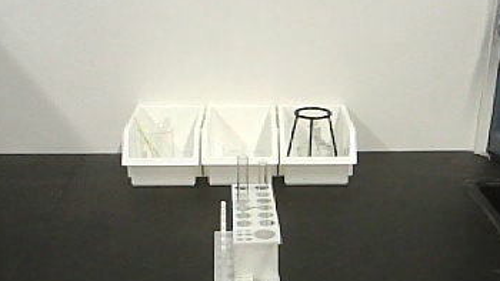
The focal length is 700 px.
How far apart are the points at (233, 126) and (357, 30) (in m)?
0.341
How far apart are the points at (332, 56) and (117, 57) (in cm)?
46.9
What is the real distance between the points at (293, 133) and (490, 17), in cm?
49.1
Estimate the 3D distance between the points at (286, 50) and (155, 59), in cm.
28.7
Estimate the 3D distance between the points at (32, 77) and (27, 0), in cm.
16.4
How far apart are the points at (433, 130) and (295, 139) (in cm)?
32.2
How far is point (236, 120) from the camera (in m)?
1.574
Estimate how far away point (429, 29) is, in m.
1.524
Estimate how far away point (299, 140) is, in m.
1.579
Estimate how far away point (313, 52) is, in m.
1.529
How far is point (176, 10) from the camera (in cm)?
149.7
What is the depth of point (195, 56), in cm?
153.4
